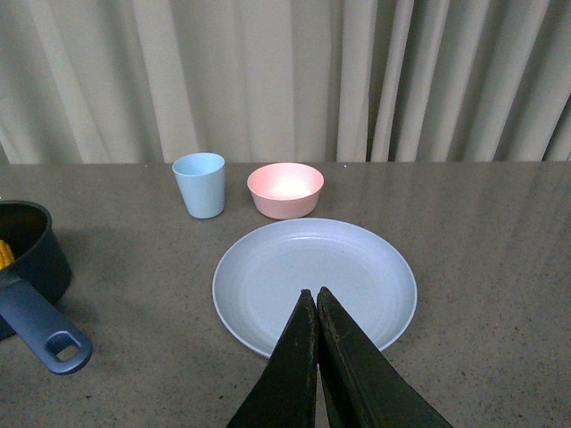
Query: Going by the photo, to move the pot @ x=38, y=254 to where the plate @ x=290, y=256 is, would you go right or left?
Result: right
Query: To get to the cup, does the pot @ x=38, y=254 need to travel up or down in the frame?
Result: up
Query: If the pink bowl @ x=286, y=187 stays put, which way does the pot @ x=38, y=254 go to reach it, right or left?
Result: right
